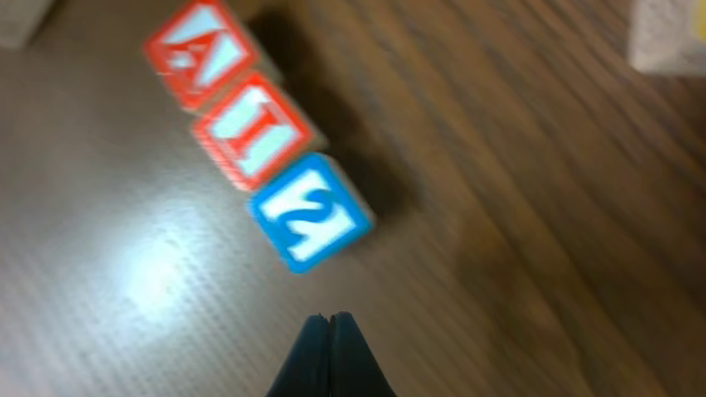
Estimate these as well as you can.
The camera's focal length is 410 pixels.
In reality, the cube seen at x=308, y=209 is 3 cm wide.
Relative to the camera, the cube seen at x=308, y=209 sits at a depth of 13 cm.
